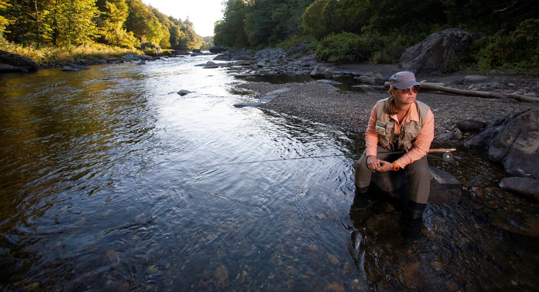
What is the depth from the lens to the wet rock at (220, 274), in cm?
271.5
